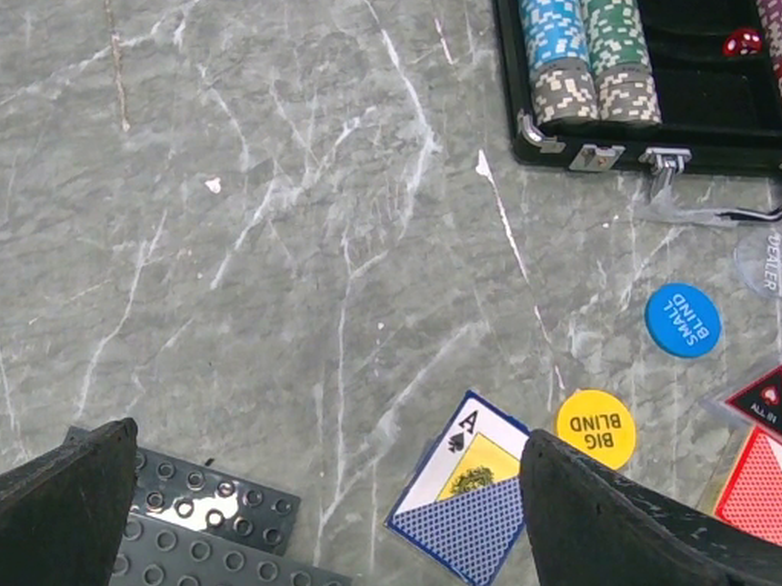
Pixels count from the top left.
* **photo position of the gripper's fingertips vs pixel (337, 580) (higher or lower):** higher
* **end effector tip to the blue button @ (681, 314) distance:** 35.5 centimetres
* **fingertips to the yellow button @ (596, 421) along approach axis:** 14.2 centimetres
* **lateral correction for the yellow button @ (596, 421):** right: 15.0 centimetres
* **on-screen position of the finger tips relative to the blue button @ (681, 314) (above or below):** below
